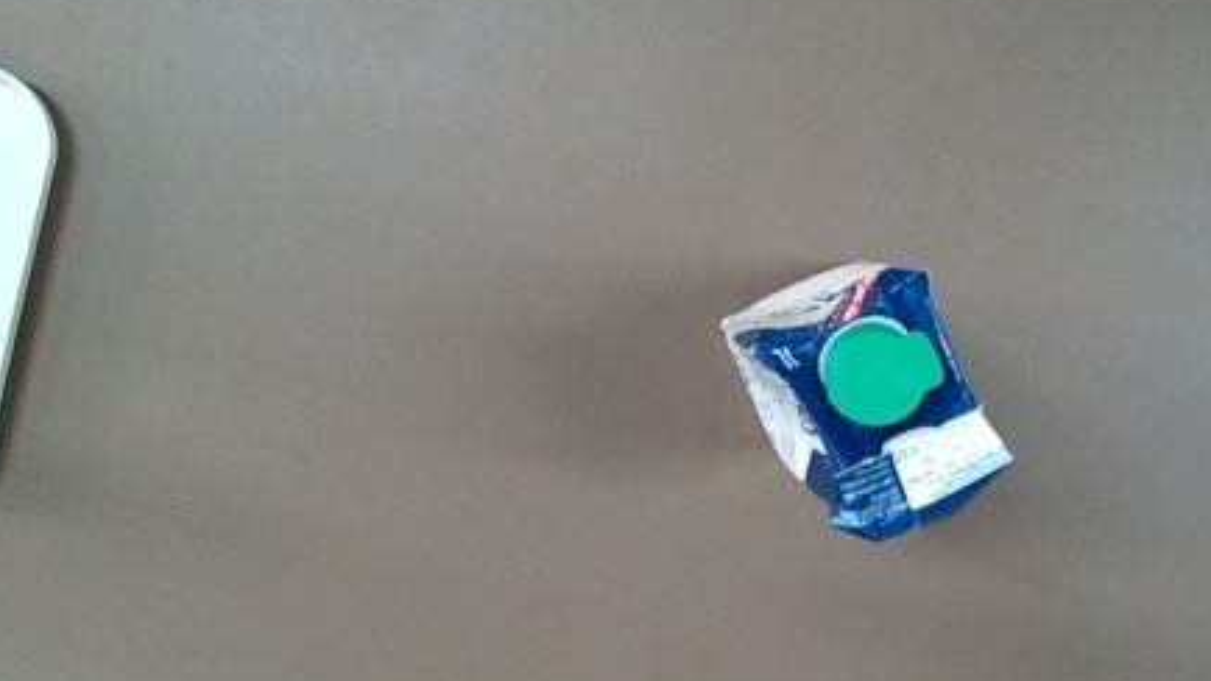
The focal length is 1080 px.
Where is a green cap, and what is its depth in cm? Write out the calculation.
Position in the image: (880, 367)
Edge pixels: (830, 395), (932, 344)
Size in pixels = √((932 - 830)² + (395 - 344)²) = 114 px
True size ≈ 3.6 cm
Distance = focal length · true size / size in pixels = 1080 · 3.6 / 114 = 34.1 cm
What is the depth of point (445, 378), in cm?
53.6
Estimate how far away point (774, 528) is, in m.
0.543
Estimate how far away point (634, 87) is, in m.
0.511
